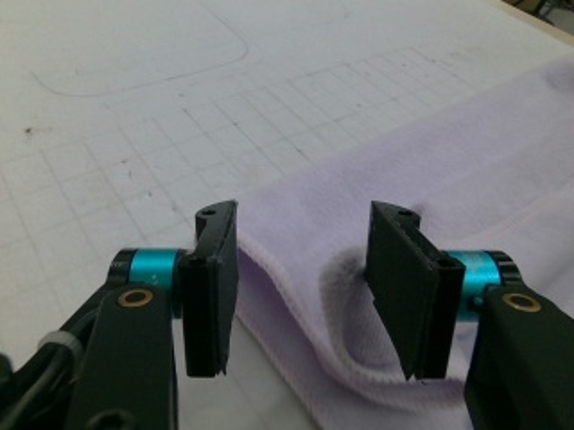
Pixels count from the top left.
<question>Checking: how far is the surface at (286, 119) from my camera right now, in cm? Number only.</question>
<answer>23.7</answer>
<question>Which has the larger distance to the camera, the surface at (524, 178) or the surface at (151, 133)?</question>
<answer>surface at (524, 178)</answer>
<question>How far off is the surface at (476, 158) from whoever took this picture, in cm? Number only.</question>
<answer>24.8</answer>
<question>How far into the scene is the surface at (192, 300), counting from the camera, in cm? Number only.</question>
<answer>7.5</answer>
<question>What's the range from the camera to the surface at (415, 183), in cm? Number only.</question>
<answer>22.2</answer>
